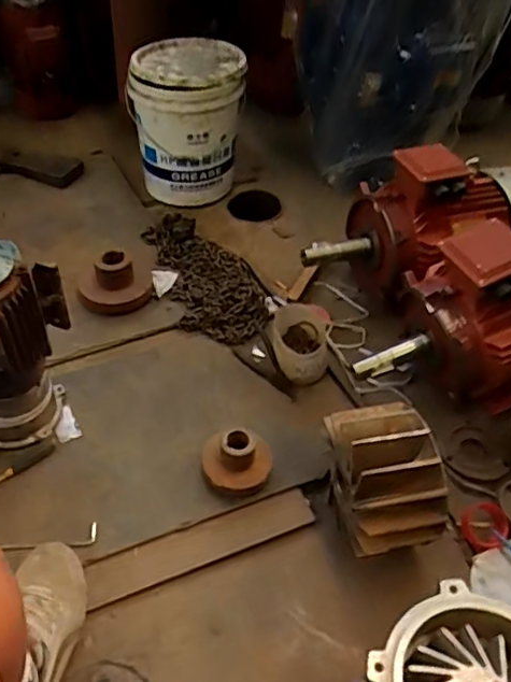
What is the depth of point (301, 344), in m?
1.175
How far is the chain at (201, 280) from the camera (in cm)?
137.6
